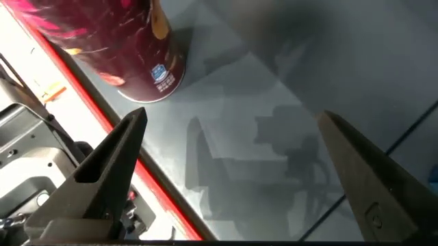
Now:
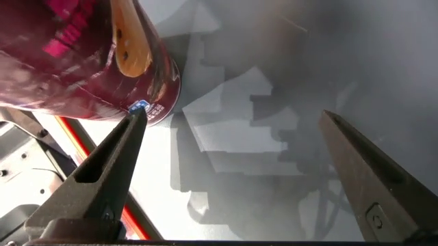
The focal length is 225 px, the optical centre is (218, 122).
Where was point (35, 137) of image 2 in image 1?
[43, 120]
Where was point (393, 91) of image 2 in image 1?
[346, 49]
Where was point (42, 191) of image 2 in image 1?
[49, 164]
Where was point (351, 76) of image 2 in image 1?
[311, 38]
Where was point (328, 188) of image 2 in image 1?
[296, 126]
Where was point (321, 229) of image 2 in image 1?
[292, 159]
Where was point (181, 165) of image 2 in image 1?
[172, 110]
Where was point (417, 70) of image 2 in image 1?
[365, 32]
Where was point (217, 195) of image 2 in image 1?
[204, 133]
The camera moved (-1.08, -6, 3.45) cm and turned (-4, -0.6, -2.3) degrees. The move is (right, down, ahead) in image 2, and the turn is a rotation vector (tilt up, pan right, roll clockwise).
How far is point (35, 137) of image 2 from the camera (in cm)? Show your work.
In image 1: (43, 120)
Lens distortion: small
Corrected for the turn = (43, 120) rotated by (4, 0.6, 2.3) degrees = (47, 97)
Parallax in y = 97 - 137 = -40 px
Pixels from centre = 97 - 122 = -25 px
Depth = (focal length * move down - pixels from centre * move ahead) / parallax = (225 * (-6) - (-25) * 3.45) / (-40) = (-1350 - (-86.25)) / (-40) = -1263.75 / (-40) = 31.6 cm
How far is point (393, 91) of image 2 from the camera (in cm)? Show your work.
In image 1: (346, 49)
Lens distortion: small
Corrected for the turn = (346, 49) rotated by (4, 0.6, 2.3) degrees = (356, 36)
Parallax in y = 36 - 91 = -55 px
Pixels from centre = 36 - 122 = -86 px
Depth = (focal length * move down - pixels from centre * move ahead) / parallax = (225 * (-6) - (-86) * 3.45) / (-55) = (-1350 - (-296.7)) / (-55) = -1053.3 / (-55) = 19.2 cm
